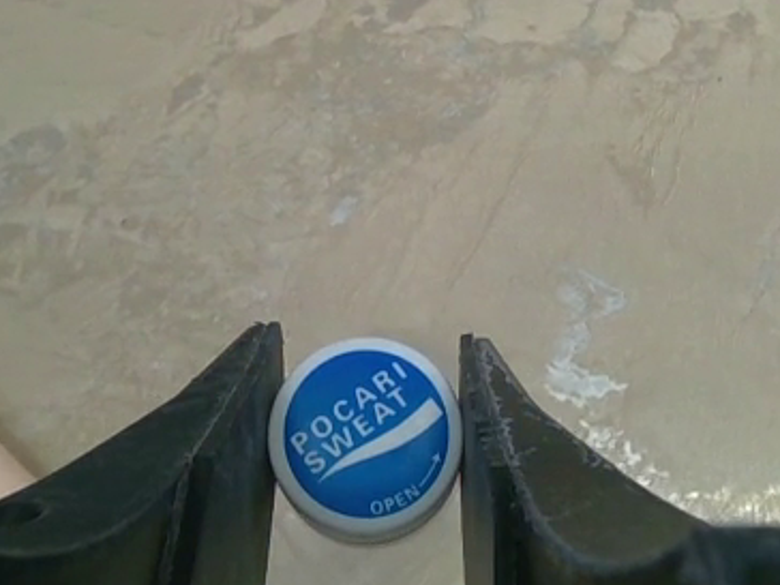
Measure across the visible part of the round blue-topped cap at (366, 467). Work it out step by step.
True span ≈ 2.9 cm
Edges: (366, 339), (366, 541)
Span in the image = 541 − 339 = 202 px
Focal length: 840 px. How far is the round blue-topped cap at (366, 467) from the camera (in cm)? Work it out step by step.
Depth = focal length × true span ÷ span in the image = 840 × 2.9 ÷ 202 = 12.1 cm
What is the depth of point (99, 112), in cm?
39.2
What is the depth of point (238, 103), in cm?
39.4
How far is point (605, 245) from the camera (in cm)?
36.8
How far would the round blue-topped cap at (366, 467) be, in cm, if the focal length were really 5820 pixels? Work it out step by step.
Depth = focal length × true span ÷ span in the image = 5820 × 2.9 ÷ 202 = 83.6 cm
